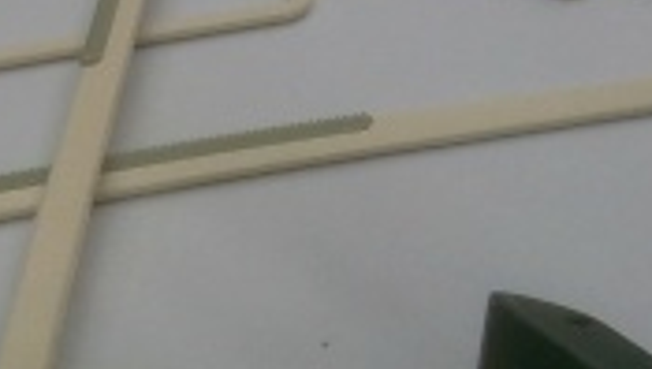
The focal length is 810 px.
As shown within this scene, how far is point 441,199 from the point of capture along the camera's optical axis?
0.714 ft

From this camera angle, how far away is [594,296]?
0.206 m

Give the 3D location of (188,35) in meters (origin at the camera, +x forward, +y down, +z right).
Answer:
(0.242, -0.044, -0.041)

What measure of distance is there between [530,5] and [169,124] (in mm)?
120

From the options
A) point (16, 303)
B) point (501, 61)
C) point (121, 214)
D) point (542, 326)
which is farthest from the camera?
point (501, 61)

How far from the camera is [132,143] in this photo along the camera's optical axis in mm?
213

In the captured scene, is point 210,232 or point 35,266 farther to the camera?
point 210,232

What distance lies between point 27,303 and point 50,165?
4.6cm

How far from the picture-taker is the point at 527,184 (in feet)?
0.739

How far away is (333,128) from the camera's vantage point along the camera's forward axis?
0.738ft

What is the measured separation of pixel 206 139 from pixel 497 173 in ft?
0.248

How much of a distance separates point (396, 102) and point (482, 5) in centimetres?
5.2

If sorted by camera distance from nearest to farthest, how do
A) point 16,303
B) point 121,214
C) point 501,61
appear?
point 16,303
point 121,214
point 501,61

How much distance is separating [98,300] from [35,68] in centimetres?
8.0

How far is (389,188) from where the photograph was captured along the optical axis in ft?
0.712

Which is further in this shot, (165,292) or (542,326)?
(165,292)

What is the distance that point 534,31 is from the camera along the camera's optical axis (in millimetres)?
265

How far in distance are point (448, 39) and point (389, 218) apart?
71 mm

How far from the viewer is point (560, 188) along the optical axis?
0.226 meters

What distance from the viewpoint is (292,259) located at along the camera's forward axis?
198 mm

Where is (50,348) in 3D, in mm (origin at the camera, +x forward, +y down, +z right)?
(164, 35, -58)

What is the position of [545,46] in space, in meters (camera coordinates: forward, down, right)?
(0.261, -0.039, 0.061)

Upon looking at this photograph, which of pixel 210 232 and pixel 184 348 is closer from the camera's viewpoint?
pixel 184 348
